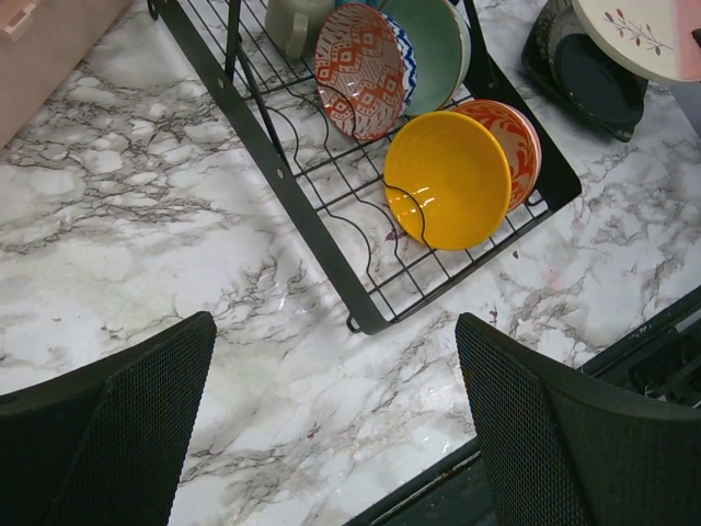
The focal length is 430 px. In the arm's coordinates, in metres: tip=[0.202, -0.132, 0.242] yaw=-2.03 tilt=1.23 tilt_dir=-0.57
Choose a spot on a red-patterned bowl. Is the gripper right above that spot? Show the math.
Red-patterned bowl: pixel (502, 119)
Going straight down, the gripper lands at: (263, 379)
Gap right in the picture ≈ 0.185 m
Gap up in the picture ≈ 0.222 m
Picture right, in the arm's axes = (cos(yaw), sin(yaw)) = (cos(-2.03), sin(-2.03)) = (-0.443, -0.896)
Picture up, in the arm's axes = (-sin(yaw), cos(yaw)) = (0.896, -0.443)
Move = gap right · picture right + gap up · picture up = 0.185 · (-0.443, -0.896) + 0.222 · (0.896, -0.443) = (0.117, -0.264) m
Target = tip + move = (0.202, -0.132) + (0.117, -0.264) = (0.319, -0.396) m
Length of the move = √(0.117² + (-0.264)²) = 0.289 m
Lined up (within 0.02 m)? 0.289 ≥ 0.02, so no
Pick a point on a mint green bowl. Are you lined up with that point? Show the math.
Mint green bowl: pixel (429, 22)
Going straight down, the gripper lands at: (263, 379)
Gap right in the picture ≈ 0.121 m
Gap up in the picture ≈ 0.320 m
Picture right, in the arm's axes = (cos(yaw), sin(yaw)) = (cos(-2.03), sin(-2.03)) = (-0.443, -0.896)
Picture up, in the arm's axes = (-sin(yaw), cos(yaw)) = (0.896, -0.443)
Move = gap right · picture right + gap up · picture up = 0.121 · (-0.443, -0.896) + 0.320 · (0.896, -0.443) = (0.233, -0.250) m
Target = tip + move = (0.202, -0.132) + (0.233, -0.250) = (0.435, -0.382) m
Length of the move = √(0.233² + (-0.250)²) = 0.342 m
Lined up (within 0.02 m)? 0.342 ≥ 0.02, so no
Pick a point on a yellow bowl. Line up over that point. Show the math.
Yellow bowl: pixel (446, 161)
Going straight down, the gripper lands at: (263, 379)
Gap right in the picture ≈ 0.144 m
Gap up in the picture ≈ 0.191 m
Picture right, in the arm's axes = (cos(yaw), sin(yaw)) = (cos(-2.03), sin(-2.03)) = (-0.443, -0.896)
Picture up, in the arm's axes = (-sin(yaw), cos(yaw)) = (0.896, -0.443)
Move = gap right · picture right + gap up · picture up = 0.144 · (-0.443, -0.896) + 0.191 · (0.896, -0.443) = (0.107, -0.214) m
Target = tip + move = (0.202, -0.132) + (0.107, -0.214) = (0.309, -0.346) m
Length of the move = √(0.107² + (-0.214)²) = 0.239 m
Already lined up (within 0.02 m)? 0.239 ≥ 0.02, so no
